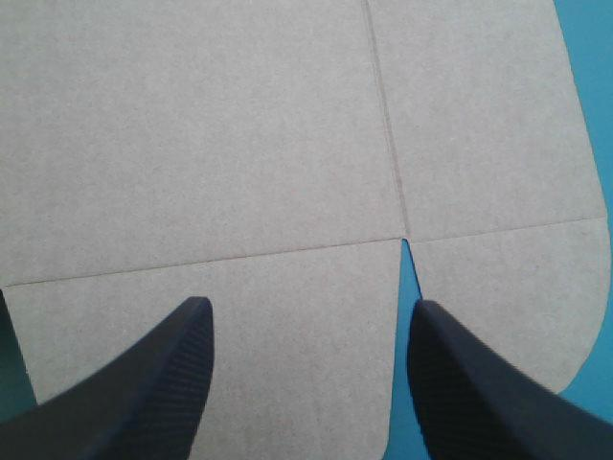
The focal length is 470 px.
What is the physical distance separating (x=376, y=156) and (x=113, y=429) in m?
0.195

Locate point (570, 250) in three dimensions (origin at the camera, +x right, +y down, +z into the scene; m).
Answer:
(0.128, 0.021, 0.232)

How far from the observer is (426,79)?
0.824 feet

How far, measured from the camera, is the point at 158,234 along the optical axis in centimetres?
22.0

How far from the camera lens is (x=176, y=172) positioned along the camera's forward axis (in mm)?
229

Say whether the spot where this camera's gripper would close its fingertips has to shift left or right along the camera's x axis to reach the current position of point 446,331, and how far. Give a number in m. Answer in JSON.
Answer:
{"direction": "right", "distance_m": 0.028}

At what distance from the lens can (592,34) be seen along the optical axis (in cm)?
25.8

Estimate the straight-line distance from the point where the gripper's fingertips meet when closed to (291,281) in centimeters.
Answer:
10.1

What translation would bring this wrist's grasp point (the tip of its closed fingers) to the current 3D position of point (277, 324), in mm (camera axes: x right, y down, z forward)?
(-14, 21, 95)

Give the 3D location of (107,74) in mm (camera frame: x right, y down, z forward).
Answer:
(-98, -66, 236)

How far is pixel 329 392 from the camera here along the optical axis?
0.696 ft

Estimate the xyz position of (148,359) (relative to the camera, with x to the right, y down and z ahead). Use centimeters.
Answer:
(-2.9, 2.8, 8.7)

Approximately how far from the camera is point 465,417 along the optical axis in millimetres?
85

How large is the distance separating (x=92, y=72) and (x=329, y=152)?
0.124 meters

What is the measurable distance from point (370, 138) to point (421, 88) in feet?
0.130

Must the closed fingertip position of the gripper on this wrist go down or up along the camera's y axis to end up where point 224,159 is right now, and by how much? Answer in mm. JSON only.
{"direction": "up", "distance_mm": 56}

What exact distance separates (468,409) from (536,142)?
0.196 meters

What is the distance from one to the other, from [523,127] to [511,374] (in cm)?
19.0

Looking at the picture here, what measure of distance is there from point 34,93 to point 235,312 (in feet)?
0.475

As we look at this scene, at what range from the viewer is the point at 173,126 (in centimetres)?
23.4

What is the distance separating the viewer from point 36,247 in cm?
21.4

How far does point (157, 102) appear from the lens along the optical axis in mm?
235
